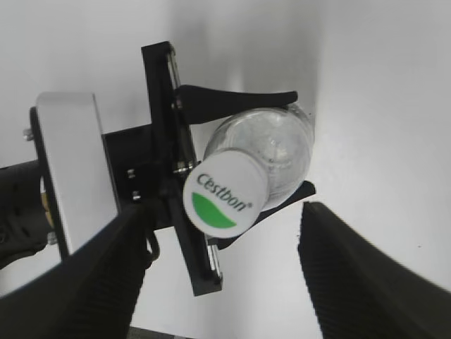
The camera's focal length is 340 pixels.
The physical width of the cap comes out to 3.6 cm.
